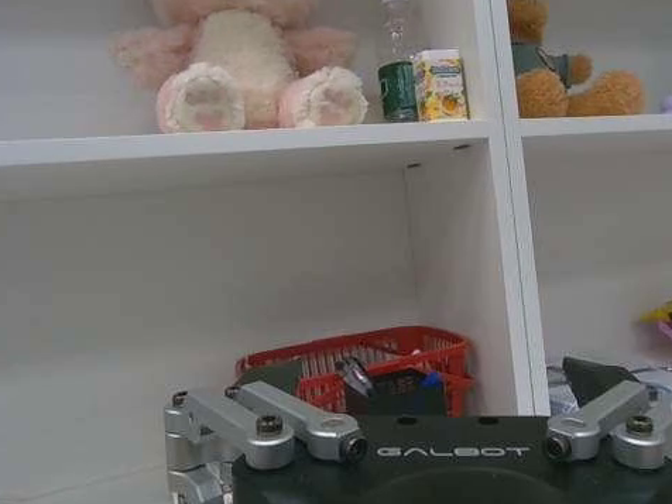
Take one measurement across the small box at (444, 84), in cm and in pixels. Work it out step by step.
Actual size ≈ 5.0 cm
Opposite edges: (415, 88), (463, 82)
Size in the image = √((463 - 415)² + (88 - 82)²) = 48 px
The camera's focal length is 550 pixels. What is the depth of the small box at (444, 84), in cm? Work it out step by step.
Distance = focal length · actual size / size in the image = 550 · 5.0 / 48 = 57.3 cm
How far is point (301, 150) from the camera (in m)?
0.495
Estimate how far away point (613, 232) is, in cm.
90.2
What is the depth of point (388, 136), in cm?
50.8
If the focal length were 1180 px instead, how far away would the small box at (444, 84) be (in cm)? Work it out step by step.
Distance = focal length · actual size / size in the image = 1180 · 5.0 / 48 = 122.9 cm
